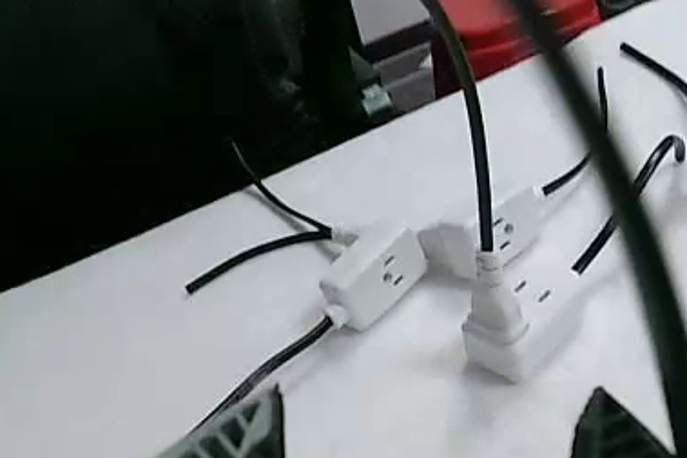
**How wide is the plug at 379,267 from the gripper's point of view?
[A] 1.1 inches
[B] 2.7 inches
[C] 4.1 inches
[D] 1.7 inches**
[A] 1.1 inches

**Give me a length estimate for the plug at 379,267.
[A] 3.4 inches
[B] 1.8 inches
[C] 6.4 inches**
[B] 1.8 inches

